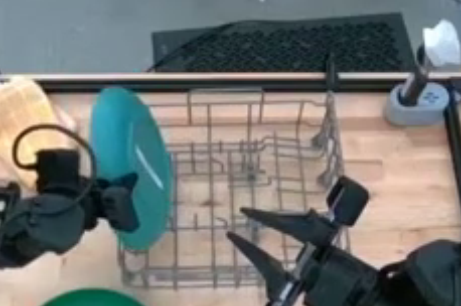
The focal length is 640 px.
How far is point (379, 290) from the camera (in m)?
0.624
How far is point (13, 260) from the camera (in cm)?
75.6
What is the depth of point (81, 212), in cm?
79.9
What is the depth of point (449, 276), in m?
0.563
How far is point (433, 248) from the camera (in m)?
0.575
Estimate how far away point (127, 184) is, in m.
0.854
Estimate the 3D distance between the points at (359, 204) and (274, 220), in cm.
8.3
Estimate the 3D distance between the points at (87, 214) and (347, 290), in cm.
36.5
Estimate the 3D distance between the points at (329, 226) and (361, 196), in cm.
4.3
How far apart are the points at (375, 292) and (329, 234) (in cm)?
7.3
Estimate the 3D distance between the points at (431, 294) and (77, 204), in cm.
43.0
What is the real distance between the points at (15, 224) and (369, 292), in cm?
37.9
